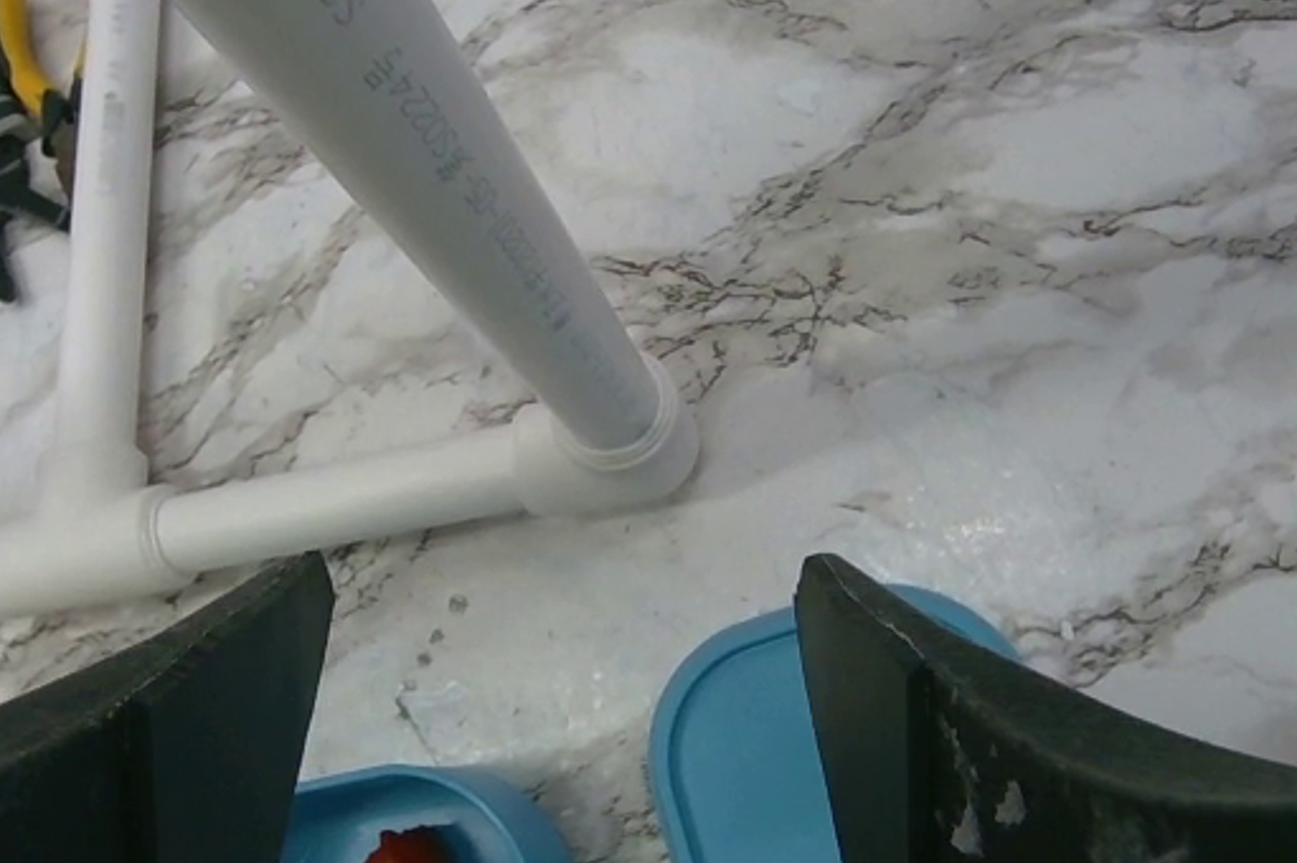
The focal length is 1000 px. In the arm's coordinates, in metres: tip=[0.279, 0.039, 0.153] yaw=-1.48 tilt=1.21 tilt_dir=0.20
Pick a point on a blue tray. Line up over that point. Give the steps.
Blue tray: at (737, 780)
Spot straight below the gripper: (720, 673)
Offset right in the picture: about 0.004 m
Offset up in the picture: about -0.027 m
Picture right, in the arm's axes = (cos(yaw), sin(yaw)) = (cos(-1.48), sin(-1.48)) = (0.091, -0.996)
Picture up, in the arm's axes = (-sin(yaw), cos(yaw)) = (0.996, 0.091)
Move = offset right * picture right + offset up * picture up = 0.004 * (0.091, -0.996) + (-0.027) * (0.996, 0.091) = (-0.027, -0.006) m
Goal = tip + move = (0.279, 0.039) + (-0.027, -0.006) = (0.252, 0.033) m
Length of the move = sqrt((-0.027)^2 + (-0.006)^2) = 0.028 m
Lined up already (within 0.02 m)? 0.028 >= 0.02, so no
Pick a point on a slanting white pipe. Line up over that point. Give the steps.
Slanting white pipe: at (95, 463)
Spot straight below the gripper: (720, 673)
Offset right in the picture: about -0.193 m
Offset up in the picture: about 0.071 m
Picture right, in the arm's axes = (cos(yaw), sin(yaw)) = (cos(-1.48), sin(-1.48)) = (0.091, -0.996)
Picture up, in the arm's axes = (-sin(yaw), cos(yaw)) = (0.996, 0.091)
Move = offset right * picture right + offset up * picture up = -0.193 * (0.091, -0.996) + 0.071 * (0.996, 0.091) = (0.053, 0.199) m
Goal = tip + move = (0.279, 0.039) + (0.053, 0.199) = (0.332, 0.238) m
Length of the move = sqrt(0.053^2 + 0.199^2) = 0.206 m
Lined up already (within 0.02 m)? 0.206 >= 0.02, so no
